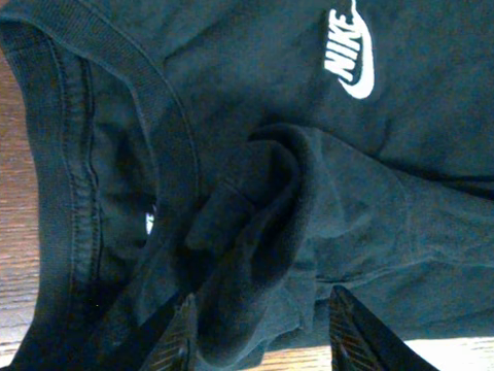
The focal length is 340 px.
The logo @ [352, 66] sits 14.9 centimetres from the camera.
Before approaching the logo @ [352, 66], the arm must first move 3.9 centimetres to the right and 5.5 centimetres up.
